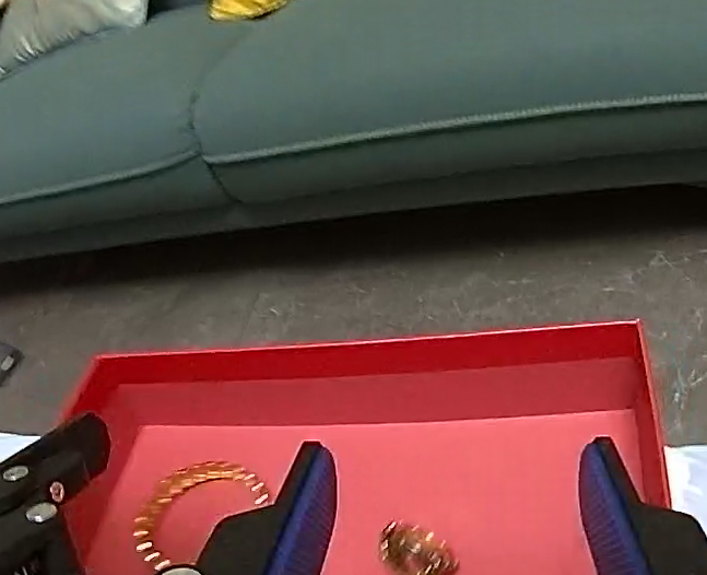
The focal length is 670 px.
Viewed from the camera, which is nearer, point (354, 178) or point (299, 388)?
point (299, 388)

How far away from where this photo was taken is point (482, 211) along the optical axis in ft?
3.482

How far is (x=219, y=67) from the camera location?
82.0cm

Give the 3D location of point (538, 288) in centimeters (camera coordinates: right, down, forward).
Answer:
(25.0, 0.1, 89.0)

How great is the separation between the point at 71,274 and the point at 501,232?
0.866 meters

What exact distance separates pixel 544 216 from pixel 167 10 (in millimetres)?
790

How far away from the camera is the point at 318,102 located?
726mm

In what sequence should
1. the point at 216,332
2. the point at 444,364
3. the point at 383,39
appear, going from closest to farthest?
the point at 444,364 < the point at 383,39 < the point at 216,332

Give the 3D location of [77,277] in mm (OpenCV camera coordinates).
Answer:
(-566, -19, 1291)

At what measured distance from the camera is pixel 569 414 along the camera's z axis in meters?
0.256

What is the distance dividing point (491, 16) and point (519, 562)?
2.063 ft

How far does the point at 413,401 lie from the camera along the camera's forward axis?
0.270 meters

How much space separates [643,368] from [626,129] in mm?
497

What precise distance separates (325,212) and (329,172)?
8.9cm

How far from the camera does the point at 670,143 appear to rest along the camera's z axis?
0.646 meters

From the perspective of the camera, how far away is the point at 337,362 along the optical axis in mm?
266

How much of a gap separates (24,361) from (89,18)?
0.623 meters

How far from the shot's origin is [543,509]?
0.228m

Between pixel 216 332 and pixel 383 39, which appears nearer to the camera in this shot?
pixel 383 39

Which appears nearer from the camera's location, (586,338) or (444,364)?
(586,338)

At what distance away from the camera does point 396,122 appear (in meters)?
0.699

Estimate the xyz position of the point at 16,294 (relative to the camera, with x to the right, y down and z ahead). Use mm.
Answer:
(-730, 17, 1324)

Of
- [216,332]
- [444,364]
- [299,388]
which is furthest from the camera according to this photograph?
[216,332]
